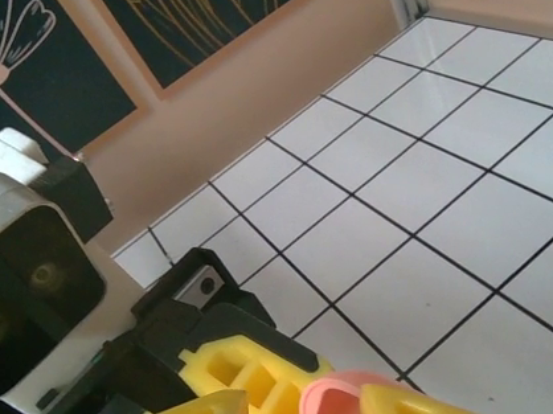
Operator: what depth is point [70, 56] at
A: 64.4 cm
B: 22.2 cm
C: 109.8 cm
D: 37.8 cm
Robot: A: 64.4 cm
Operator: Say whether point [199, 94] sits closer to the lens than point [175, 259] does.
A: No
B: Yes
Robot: A: No
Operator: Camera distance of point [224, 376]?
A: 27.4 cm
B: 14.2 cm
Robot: B: 14.2 cm
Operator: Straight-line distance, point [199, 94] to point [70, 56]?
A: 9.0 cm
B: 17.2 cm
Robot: B: 17.2 cm
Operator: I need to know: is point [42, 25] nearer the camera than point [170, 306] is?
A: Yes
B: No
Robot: B: No
